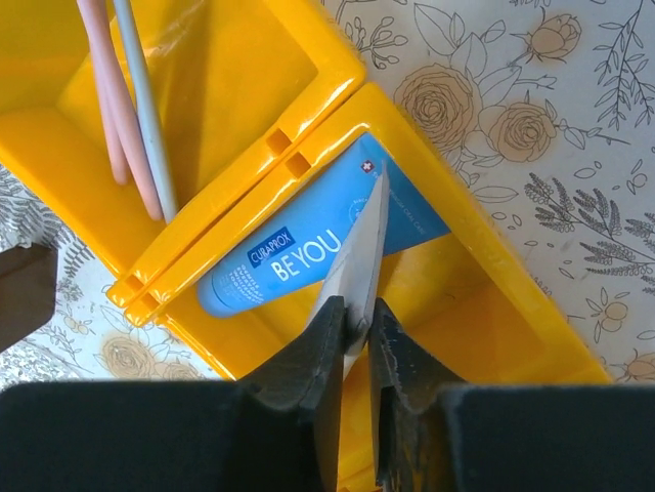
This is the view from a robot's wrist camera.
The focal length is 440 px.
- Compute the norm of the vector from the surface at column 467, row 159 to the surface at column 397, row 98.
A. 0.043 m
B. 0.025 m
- A
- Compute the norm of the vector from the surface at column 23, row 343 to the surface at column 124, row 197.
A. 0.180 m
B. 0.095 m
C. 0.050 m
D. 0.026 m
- A
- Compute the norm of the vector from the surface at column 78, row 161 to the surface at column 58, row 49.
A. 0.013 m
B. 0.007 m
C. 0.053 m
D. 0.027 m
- C
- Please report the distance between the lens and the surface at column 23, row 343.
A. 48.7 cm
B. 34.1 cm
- B
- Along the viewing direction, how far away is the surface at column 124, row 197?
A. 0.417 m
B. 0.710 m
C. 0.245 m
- C
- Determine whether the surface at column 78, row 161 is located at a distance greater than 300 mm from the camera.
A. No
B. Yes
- A
